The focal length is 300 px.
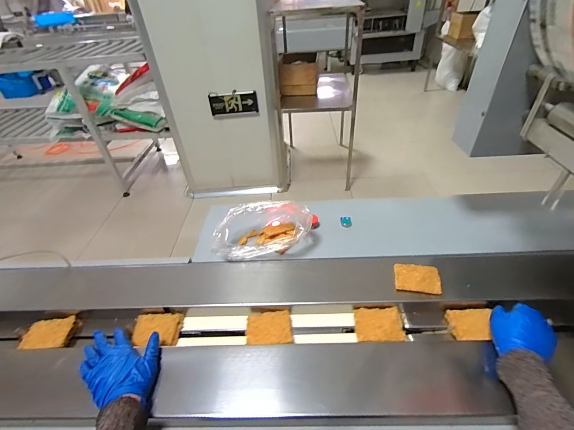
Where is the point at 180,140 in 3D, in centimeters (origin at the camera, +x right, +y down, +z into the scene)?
(-75.7, -52.5, 211.8)

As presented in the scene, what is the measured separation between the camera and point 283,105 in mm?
2147

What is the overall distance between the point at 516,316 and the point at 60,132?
2.642 m

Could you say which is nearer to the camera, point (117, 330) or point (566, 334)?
point (117, 330)

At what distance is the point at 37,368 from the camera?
54.8 cm

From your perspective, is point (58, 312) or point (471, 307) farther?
point (58, 312)

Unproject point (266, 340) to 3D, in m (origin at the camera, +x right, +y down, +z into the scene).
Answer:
(-0.041, 0.249, 0.590)

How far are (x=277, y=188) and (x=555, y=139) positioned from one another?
1905mm

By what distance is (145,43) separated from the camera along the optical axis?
1.714 metres

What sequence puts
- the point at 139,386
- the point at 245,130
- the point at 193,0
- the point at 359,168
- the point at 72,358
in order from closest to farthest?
the point at 139,386 → the point at 72,358 → the point at 193,0 → the point at 245,130 → the point at 359,168

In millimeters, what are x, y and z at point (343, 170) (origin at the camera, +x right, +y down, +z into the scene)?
(440, -343, 2305)

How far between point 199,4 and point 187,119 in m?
0.649

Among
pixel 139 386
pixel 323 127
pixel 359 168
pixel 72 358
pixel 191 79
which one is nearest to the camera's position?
pixel 139 386

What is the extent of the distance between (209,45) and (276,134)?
0.666 meters

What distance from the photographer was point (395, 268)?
668 mm

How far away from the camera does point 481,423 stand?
18.43 inches

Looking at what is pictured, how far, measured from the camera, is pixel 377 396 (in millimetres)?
909

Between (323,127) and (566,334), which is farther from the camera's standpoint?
(323,127)

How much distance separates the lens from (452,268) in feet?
2.844

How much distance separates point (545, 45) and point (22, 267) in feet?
3.808

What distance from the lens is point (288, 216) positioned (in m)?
0.849

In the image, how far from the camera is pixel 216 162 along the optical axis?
2.191 meters

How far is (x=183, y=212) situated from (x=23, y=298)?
72.40 inches
